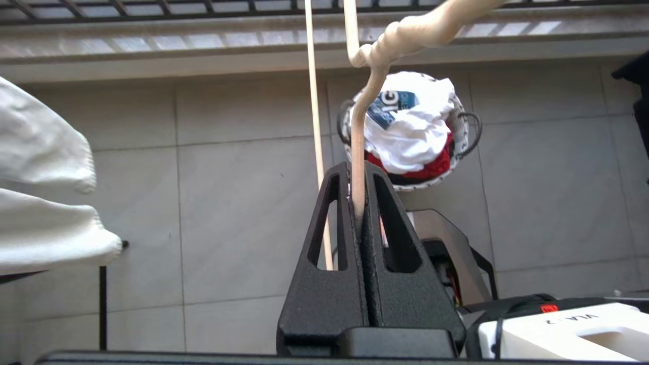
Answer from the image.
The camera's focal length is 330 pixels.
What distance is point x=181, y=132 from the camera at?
That's 1.27 m.
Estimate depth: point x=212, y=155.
1.28 m from the camera.
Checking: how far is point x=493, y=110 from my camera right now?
Maybe 1.43 m.
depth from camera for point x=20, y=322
It's roughly 1.15 m from the lens.
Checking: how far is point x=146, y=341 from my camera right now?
Around 1.21 m.
